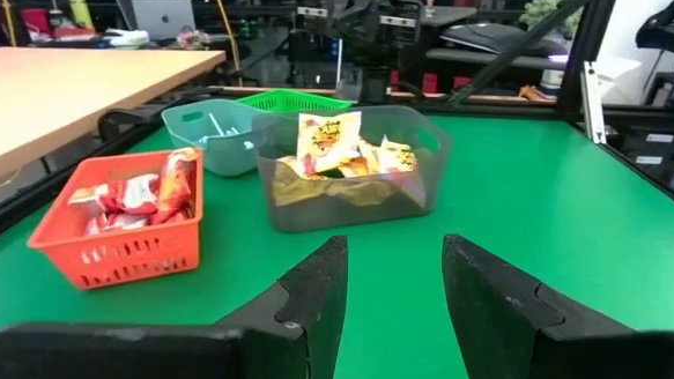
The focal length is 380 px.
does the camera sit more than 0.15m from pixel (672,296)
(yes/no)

Yes

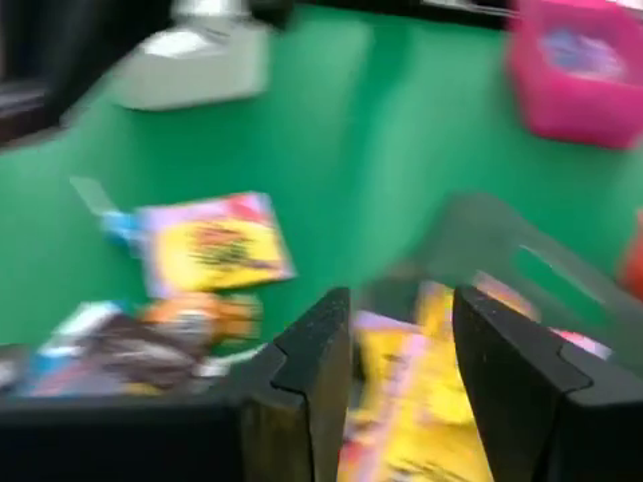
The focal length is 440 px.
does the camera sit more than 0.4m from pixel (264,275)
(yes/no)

No

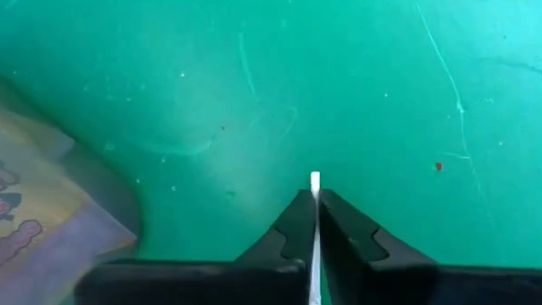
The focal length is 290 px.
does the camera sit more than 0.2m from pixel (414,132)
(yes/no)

No

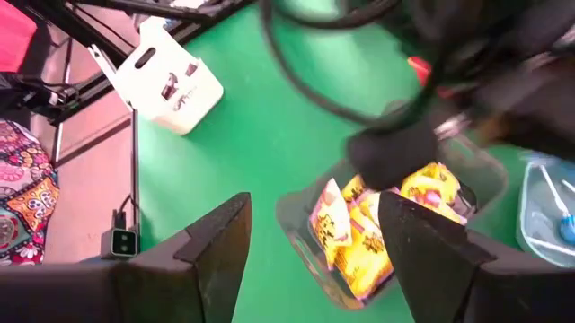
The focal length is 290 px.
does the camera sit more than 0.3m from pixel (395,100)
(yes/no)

Yes

